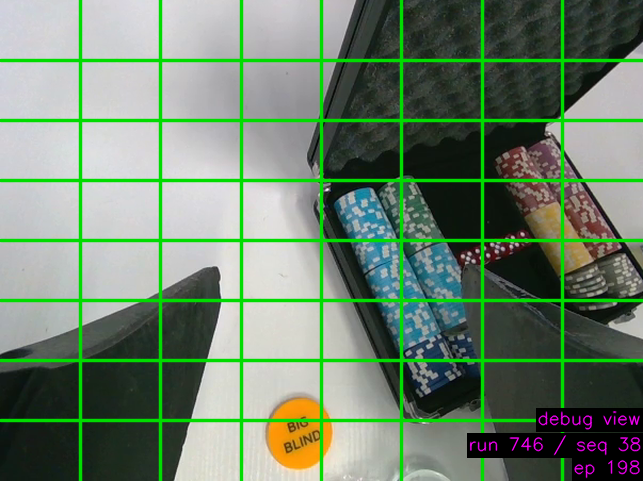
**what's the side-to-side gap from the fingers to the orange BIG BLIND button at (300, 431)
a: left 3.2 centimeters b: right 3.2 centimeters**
a: left 3.2 centimeters

